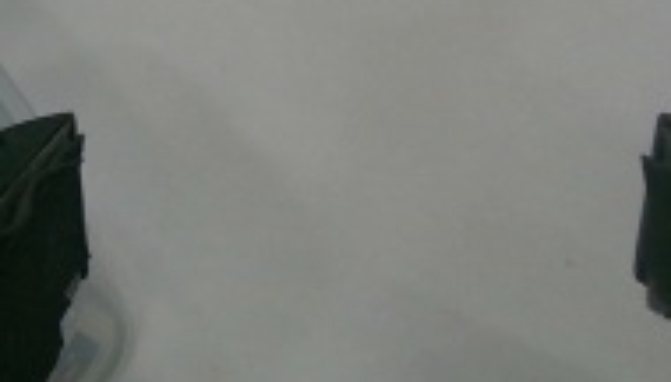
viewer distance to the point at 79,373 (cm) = 15
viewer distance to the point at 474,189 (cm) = 17
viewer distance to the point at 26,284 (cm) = 8
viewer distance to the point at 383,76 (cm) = 18
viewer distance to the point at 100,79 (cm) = 19
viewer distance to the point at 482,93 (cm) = 18
